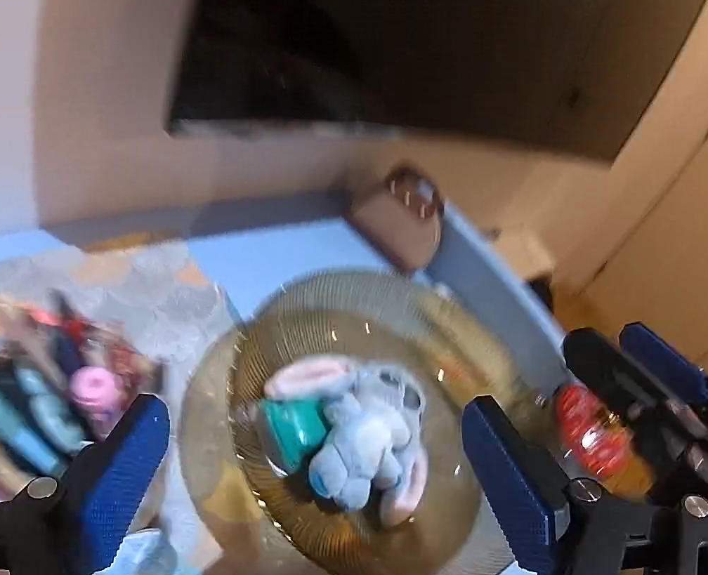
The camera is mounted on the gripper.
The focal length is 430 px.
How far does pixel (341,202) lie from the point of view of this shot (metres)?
0.571 metres.
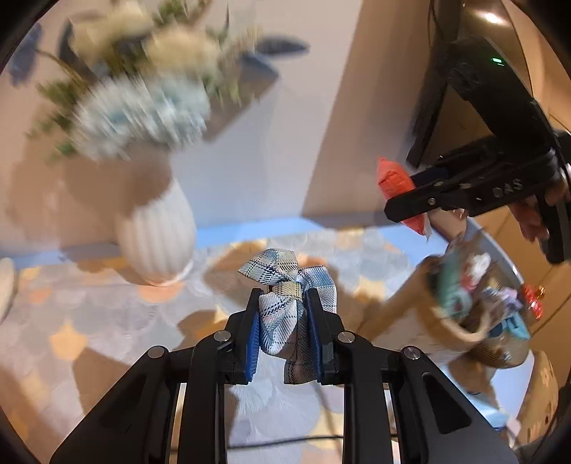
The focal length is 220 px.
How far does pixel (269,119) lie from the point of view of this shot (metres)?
0.251 metres.
